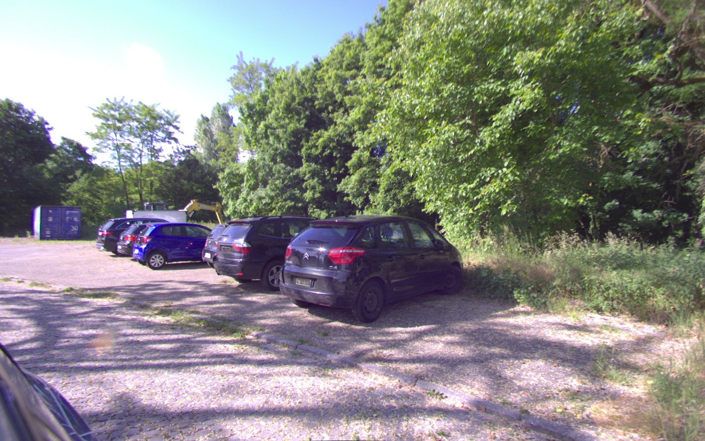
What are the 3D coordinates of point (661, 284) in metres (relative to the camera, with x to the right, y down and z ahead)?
(5.02, 1.02, 5.86)

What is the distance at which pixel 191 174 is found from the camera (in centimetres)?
4738

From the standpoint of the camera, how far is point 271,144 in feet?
95.0

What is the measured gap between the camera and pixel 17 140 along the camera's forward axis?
37.1 m

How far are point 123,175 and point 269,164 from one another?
27.3 m

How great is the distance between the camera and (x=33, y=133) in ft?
130

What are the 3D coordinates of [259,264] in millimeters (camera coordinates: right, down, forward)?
(-1899, 949, 7892)

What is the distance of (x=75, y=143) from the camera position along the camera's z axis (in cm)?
6084

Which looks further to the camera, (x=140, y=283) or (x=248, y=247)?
(x=140, y=283)

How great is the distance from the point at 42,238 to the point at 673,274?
35.2 m

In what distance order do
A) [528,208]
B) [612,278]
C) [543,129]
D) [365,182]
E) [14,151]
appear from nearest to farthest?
[612,278] → [543,129] → [528,208] → [365,182] → [14,151]

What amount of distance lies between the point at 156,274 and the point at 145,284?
170cm

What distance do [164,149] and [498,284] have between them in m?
48.5

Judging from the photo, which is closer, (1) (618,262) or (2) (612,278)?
(2) (612,278)

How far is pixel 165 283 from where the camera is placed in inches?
365

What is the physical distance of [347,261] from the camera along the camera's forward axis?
549 cm

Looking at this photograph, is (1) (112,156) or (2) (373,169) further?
(1) (112,156)

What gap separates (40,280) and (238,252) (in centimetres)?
583

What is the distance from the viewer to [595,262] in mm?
7444

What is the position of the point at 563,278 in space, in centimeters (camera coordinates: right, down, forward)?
(402, 107, 680)

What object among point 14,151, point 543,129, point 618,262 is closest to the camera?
point 618,262

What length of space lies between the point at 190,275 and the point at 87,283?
7.90ft

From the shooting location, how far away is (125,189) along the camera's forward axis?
144 ft
